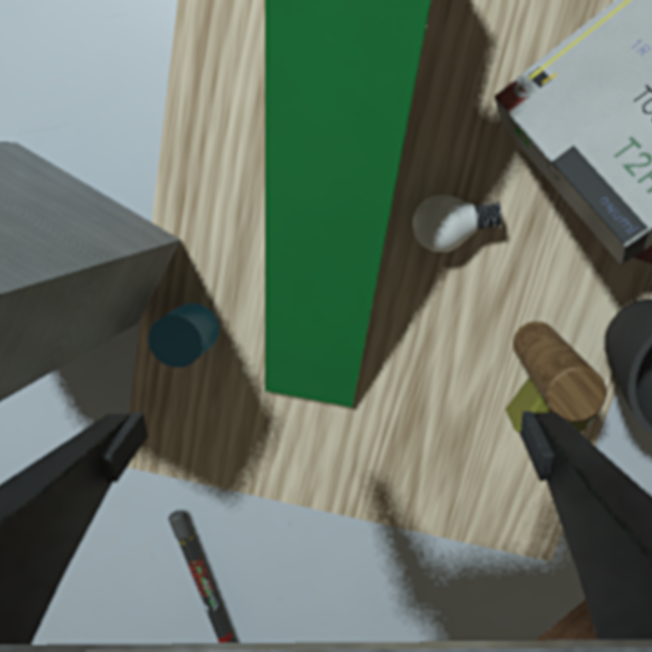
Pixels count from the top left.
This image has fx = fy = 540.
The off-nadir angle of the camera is 17°.
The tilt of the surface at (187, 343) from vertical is 90°.
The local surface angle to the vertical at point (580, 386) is 90°.
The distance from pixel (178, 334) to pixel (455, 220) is 0.14 m.
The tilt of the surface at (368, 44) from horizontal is 29°.
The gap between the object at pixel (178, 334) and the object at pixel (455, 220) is 0.11 m.
